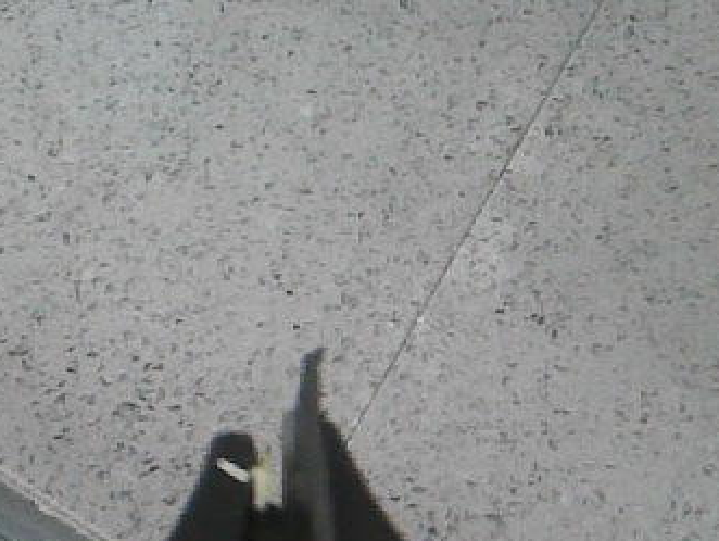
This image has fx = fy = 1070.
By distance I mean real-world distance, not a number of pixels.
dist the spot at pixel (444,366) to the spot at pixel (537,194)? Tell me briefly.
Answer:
Straight line: 6.6 cm.
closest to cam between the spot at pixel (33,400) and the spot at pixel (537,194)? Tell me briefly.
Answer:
The spot at pixel (33,400) sits closer.
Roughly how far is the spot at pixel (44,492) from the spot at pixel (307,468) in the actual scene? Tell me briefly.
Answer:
Straight line: 18.2 cm.
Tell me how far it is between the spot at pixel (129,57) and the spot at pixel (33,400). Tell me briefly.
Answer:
Roughly 11.7 cm.
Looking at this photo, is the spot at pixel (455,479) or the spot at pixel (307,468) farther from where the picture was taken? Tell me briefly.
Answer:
The spot at pixel (455,479), I'd say.
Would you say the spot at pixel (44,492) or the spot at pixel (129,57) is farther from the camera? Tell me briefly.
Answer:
The spot at pixel (129,57), it's more distant.
